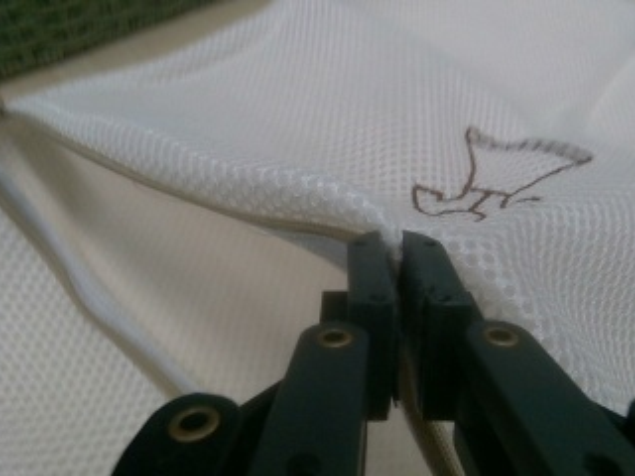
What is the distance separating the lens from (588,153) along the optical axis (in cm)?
25.5

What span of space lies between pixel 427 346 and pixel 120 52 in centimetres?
27.1

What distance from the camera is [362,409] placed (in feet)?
0.182

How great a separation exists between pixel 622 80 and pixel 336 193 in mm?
286

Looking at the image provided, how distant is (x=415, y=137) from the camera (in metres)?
0.249

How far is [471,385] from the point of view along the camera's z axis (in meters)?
0.064

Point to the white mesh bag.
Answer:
[229, 110]

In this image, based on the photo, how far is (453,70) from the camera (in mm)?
285

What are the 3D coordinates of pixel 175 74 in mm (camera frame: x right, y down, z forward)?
(-84, -98, 263)

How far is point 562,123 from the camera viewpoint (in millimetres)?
270

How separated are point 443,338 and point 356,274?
0.071 ft

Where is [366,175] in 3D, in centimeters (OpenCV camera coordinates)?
(2.7, -3.4, 23.4)

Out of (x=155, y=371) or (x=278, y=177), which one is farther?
(x=155, y=371)

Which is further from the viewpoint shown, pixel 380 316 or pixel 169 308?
pixel 169 308

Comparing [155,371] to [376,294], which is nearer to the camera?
[376,294]

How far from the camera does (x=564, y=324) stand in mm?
187

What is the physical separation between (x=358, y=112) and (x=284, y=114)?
1.72 inches

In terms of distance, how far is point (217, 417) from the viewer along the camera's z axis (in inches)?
2.33
